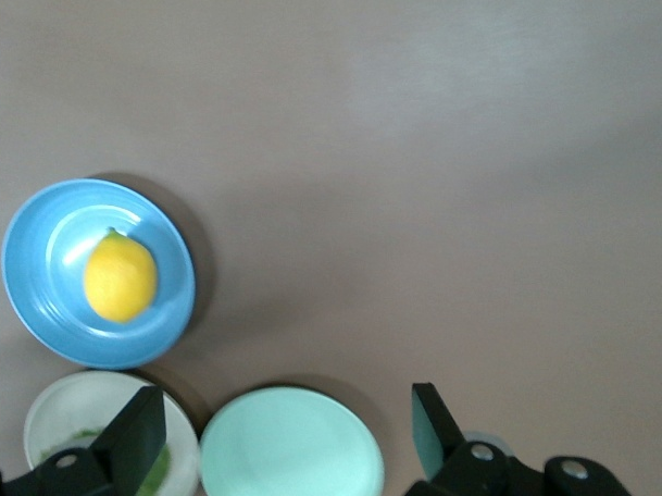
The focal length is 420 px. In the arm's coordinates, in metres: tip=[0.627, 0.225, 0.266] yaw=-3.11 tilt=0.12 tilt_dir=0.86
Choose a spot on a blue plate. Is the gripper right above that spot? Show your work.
Blue plate: pixel (54, 232)
Where the gripper would land: (324, 243)
Offset right in the picture ≈ -0.269 m
Offset up in the picture ≈ 0.015 m
Picture right, in the arm's axes = (cos(yaw), sin(yaw)) = (cos(-3.11), sin(-3.11)) = (-1.000, -0.032)
Picture up, in the arm's axes = (-sin(yaw), cos(yaw)) = (0.032, -1.000)
Move = offset right · picture right + offset up · picture up = -0.269 · (-1.000, -0.032) + 0.015 · (0.032, -1.000) = (0.269, -0.006) m
New position = tip + move = (0.627, 0.225) + (0.269, -0.006) = (0.896, 0.219) m
Length of the move = √(0.269² + (-0.006)²) = 0.269 m
Lined up (within 0.02 m)? 0.269 ≥ 0.02, so no
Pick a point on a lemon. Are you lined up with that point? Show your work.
Lemon: pixel (120, 281)
Where the gripper would land: (324, 243)
Offset right in the picture ≈ -0.181 m
Offset up in the picture ≈ -0.021 m
Picture right, in the arm's axes = (cos(yaw), sin(yaw)) = (cos(-3.11), sin(-3.11)) = (-1.000, -0.032)
Picture up, in the arm's axes = (-sin(yaw), cos(yaw)) = (0.032, -1.000)
Move = offset right · picture right + offset up · picture up = -0.181 · (-1.000, -0.032) + (-0.021) · (0.032, -1.000) = (0.180, 0.027) m
New position = tip + move = (0.627, 0.225) + (0.180, 0.027) = (0.807, 0.252) m
Length of the move = √(0.180² + 0.027²) = 0.182 m
Lined up (within 0.02 m)? 0.182 ≥ 0.02, so no
